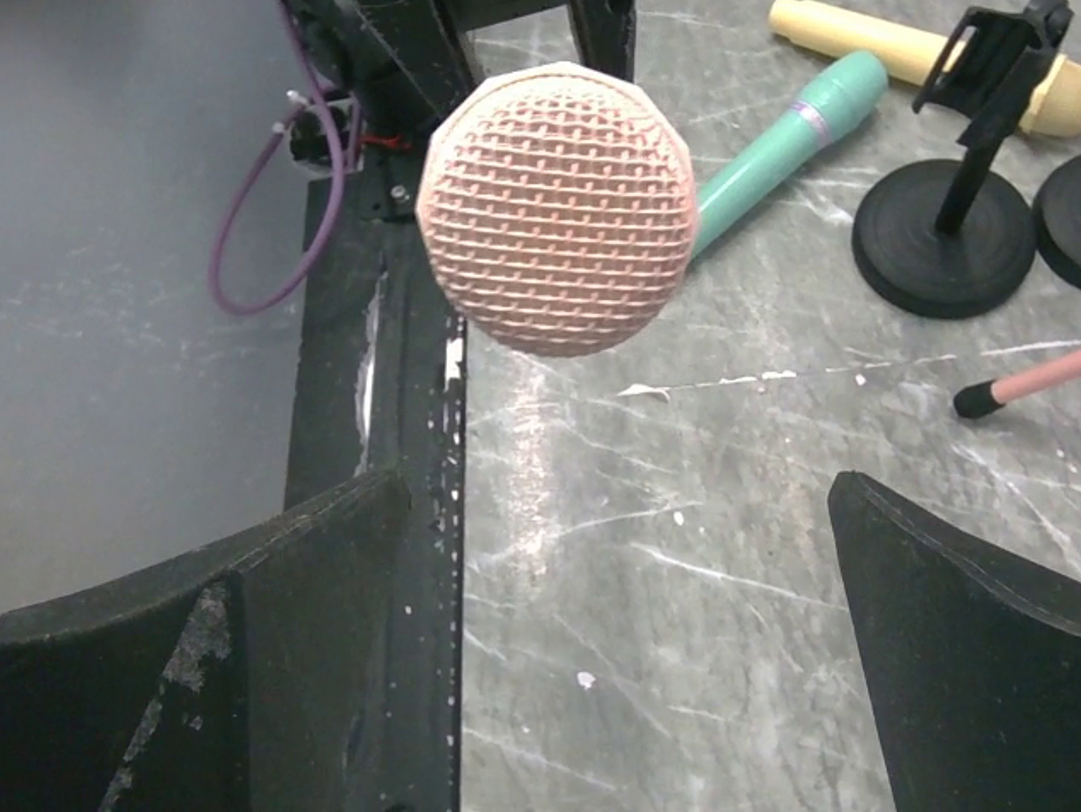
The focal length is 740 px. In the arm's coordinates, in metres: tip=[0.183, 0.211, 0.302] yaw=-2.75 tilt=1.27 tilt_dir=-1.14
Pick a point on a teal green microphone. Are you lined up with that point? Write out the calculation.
Teal green microphone: at (783, 147)
Where the gripper would land, going straight down: (697, 630)
Gap right in the picture ≈ 0.067 m
Gap up in the picture ≈ 0.307 m
Picture right, in the arm's axes = (cos(yaw), sin(yaw)) = (cos(-2.75), sin(-2.75)) = (-0.924, -0.382)
Picture up, in the arm's axes = (-sin(yaw), cos(yaw)) = (0.382, -0.924)
Move = gap right × picture right + gap up × picture up = 0.067 × (-0.924, -0.382) + 0.307 × (0.382, -0.924) = (0.055, -0.309) m
Target = tip + move = (0.183, 0.211) + (0.055, -0.309) = (0.238, -0.098) m
Distance to move = √(0.055² + (-0.309)²) = 0.314 m
Lined up (within 0.02 m)? 0.314 ≥ 0.02, so no
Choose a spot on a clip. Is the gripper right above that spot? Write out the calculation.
Clip: at (996, 53)
Where the gripper would land, going straight down: (697, 630)
Gap right in the picture ≈ 0.145 m
Gap up in the picture ≈ 0.221 m
Picture right, in the arm's axes = (cos(yaw), sin(yaw)) = (cos(-2.75), sin(-2.75)) = (-0.924, -0.382)
Picture up, in the arm's axes = (-sin(yaw), cos(yaw)) = (0.382, -0.924)
Move = gap right × picture right + gap up × picture up = 0.145 × (-0.924, -0.382) + 0.221 × (0.382, -0.924) = (-0.050, -0.260) m
Target = tip + move = (0.183, 0.211) + (-0.050, -0.260) = (0.133, -0.049) m
Distance to move = √((-0.050)² + (-0.260)²) = 0.265 m
Lined up (within 0.02 m)? 0.265 ≥ 0.02, so no
